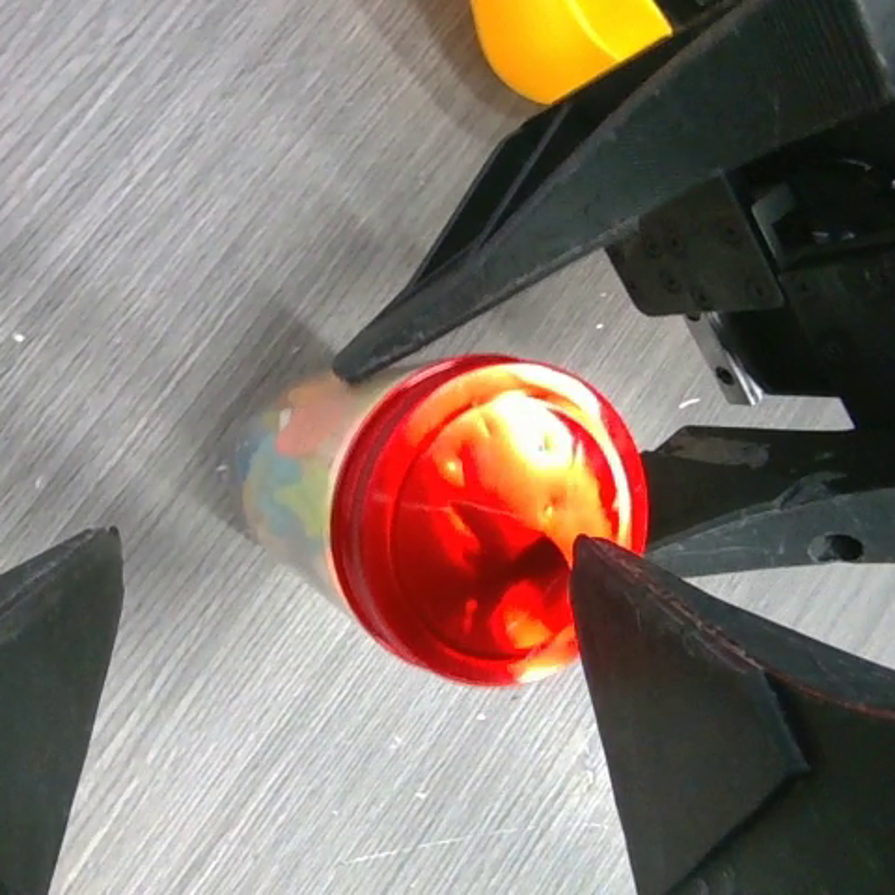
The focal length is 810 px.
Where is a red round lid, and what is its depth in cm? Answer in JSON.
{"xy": [493, 470], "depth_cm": 14.9}
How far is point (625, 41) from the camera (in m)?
0.246
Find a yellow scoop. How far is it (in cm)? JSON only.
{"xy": [558, 41], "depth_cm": 23.5}
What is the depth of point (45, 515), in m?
0.238
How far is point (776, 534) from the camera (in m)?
0.166
